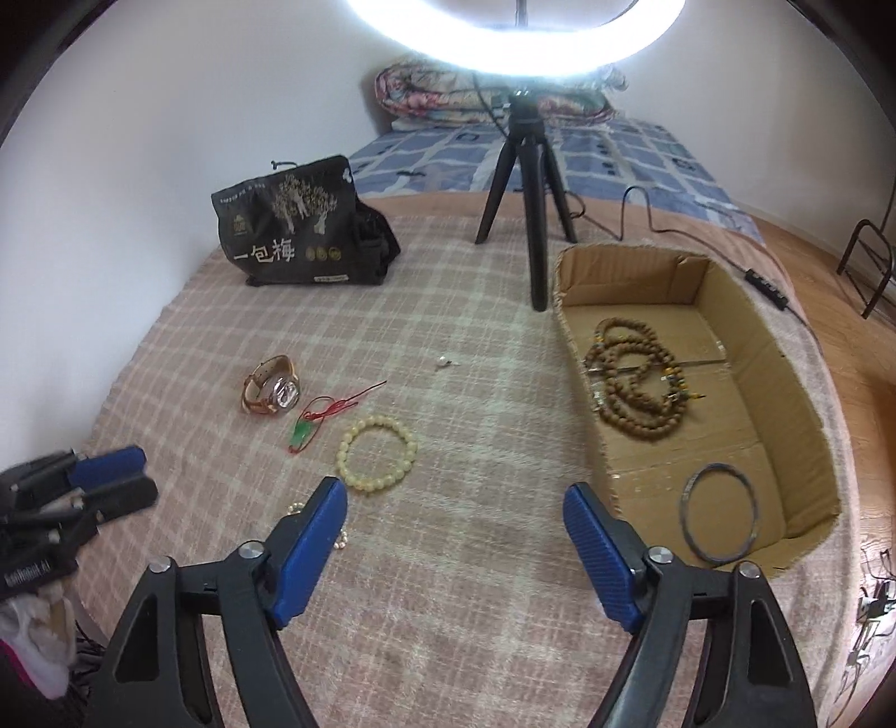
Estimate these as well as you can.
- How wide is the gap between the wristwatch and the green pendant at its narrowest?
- Roughly 2.0 cm
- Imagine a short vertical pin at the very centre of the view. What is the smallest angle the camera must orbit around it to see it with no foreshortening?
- Roughly 50 deg
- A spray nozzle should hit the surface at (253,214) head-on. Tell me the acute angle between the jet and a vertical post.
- Roughly 80 deg
